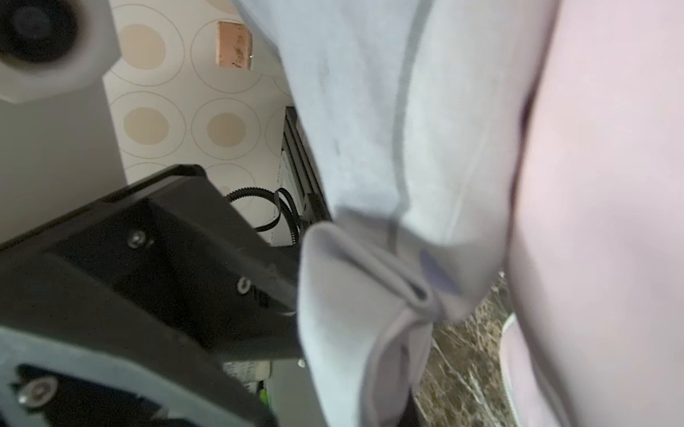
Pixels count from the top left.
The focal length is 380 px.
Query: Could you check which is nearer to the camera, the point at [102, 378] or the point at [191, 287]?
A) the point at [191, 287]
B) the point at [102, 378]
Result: B
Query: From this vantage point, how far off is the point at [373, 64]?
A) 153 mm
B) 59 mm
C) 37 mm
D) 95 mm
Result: B
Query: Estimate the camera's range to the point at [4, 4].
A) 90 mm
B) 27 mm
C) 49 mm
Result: A
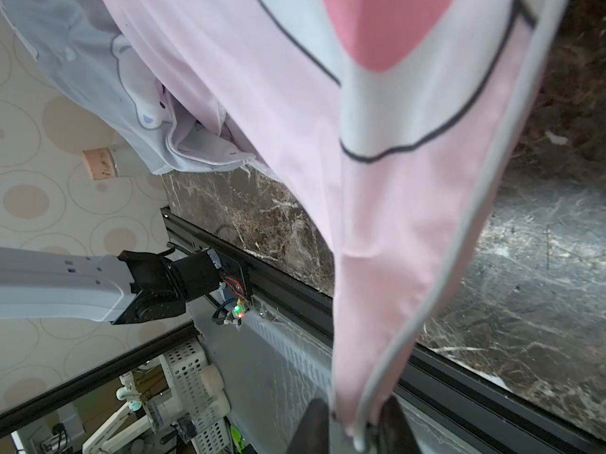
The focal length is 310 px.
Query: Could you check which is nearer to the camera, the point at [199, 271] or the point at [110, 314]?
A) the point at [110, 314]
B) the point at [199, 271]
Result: A
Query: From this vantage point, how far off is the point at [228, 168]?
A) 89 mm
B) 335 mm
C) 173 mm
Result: B
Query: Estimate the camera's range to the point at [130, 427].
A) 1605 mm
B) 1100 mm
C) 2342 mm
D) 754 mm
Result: B
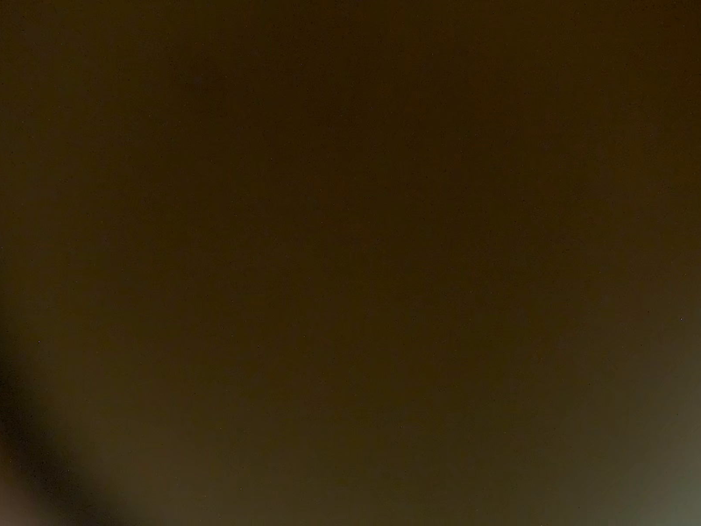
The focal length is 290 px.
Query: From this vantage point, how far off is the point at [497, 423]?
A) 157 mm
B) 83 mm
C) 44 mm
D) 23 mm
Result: C
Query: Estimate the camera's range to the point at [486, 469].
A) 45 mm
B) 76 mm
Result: A
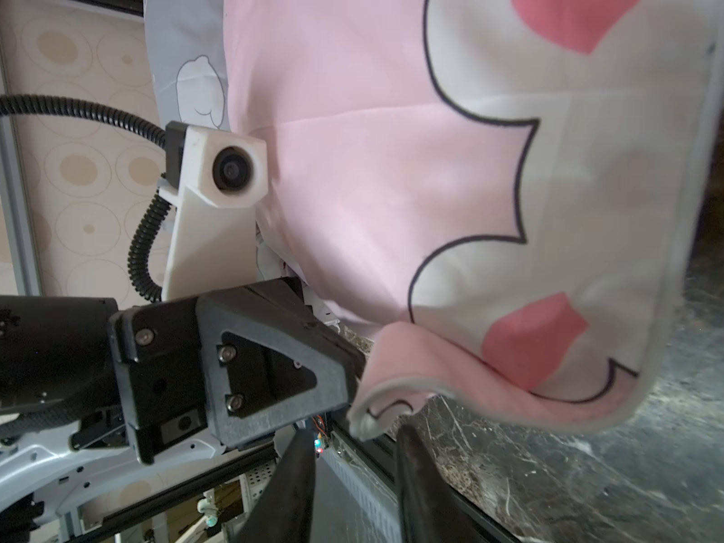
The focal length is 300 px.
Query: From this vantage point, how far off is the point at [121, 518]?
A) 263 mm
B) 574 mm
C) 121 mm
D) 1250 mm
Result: B
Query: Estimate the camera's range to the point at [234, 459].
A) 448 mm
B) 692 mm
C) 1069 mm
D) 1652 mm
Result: B
